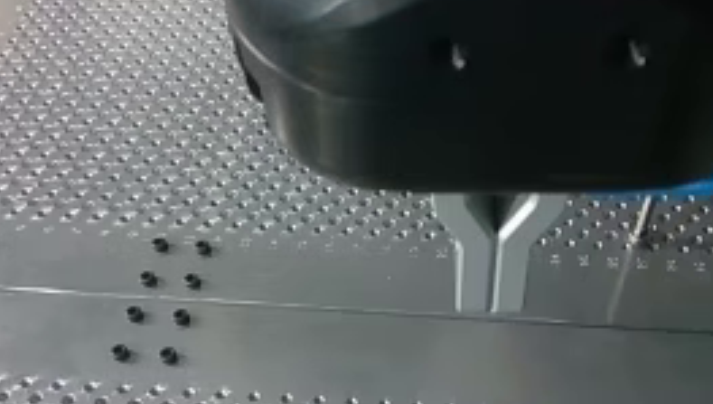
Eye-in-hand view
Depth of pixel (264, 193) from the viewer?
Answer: About 62.3 centimeters
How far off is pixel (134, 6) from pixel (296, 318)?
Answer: About 39.8 centimeters
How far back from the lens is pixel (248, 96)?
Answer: About 70.4 centimeters
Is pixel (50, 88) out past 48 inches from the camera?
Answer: No
